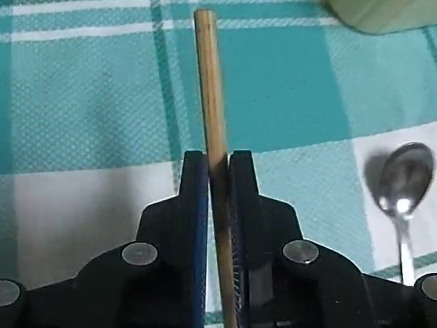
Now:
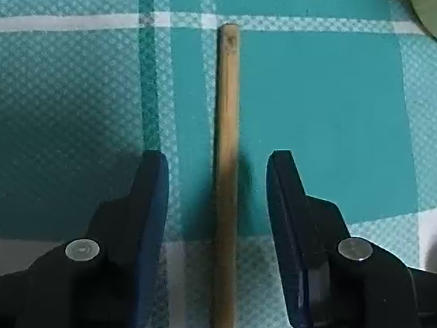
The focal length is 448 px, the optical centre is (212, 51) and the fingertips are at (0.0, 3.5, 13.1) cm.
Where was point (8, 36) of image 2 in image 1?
[67, 41]
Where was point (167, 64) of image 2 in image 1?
[174, 50]
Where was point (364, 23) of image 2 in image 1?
[298, 20]
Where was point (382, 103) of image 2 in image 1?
[315, 69]
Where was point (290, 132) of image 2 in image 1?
[254, 91]
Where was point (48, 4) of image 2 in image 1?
[93, 20]
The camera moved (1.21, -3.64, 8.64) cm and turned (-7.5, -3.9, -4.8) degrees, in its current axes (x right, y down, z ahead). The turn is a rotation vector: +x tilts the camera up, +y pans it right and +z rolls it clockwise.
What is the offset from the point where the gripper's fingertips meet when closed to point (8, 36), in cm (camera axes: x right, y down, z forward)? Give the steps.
Match in image 1: (67, 41)
Lens distortion: too large to triangulate
Depth ≈ 14.4 cm
Right of the camera ≈ -7.1 cm
Down from the camera ≈ -0.5 cm
Offset = (right, down, depth) - fingertips = (-7.1, -0.5, 14.4) - (0.0, 3.5, 13.1) = (-7.1, -4.0, 1.3) cm
Would closing now pinch that exact spot? no
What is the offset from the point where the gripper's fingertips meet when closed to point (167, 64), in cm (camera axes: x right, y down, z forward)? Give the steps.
Match in image 1: (174, 50)
Lens distortion: small
Without the rotation = (174, 50) rotated by (7.5, 3.9, 4.8) degrees = (207, -11)
Parallax in y = -11 - 64 = -75 px
Pixels from centre = -11 - 51 = -62 px
Depth = (focal length × move down - pixels from centre × move ahead) / parallax = (448 × (-3.64) - (-62) × 8.64) / (-75) = (-1630.72 - (-535.68)) / (-75) = -1095.04 / (-75) = 14.6 cm
Right of the camera = (x - centre x) × depth / focal length = (167 - 212) × 14.6 / 448 = -1.5 cm
Down from the camera = (y - centre y) × depth / focal length = (64 - 51) × 14.6 / 448 = 0.4 cm
Offset = (right, down, depth) - fingertips = (-1.5, 0.4, 14.6) - (0.0, 3.5, 13.1) = (-1.5, -3.1, 1.5) cm
Would closing now pinch that exact spot? no
